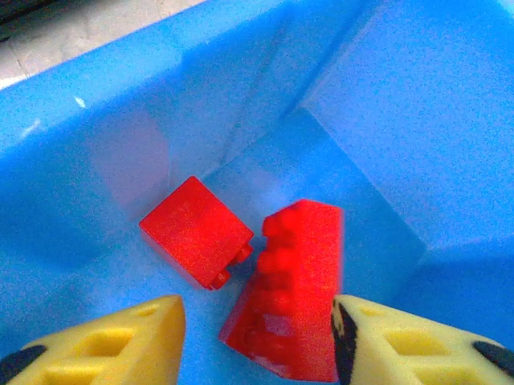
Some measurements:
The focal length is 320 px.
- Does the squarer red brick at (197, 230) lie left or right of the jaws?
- left
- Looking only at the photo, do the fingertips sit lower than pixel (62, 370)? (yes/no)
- no
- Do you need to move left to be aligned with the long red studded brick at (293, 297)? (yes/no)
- no
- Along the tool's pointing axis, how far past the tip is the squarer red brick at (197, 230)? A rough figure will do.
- 5 cm
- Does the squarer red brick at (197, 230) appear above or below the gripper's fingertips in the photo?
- above
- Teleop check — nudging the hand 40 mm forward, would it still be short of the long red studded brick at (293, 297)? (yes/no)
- no
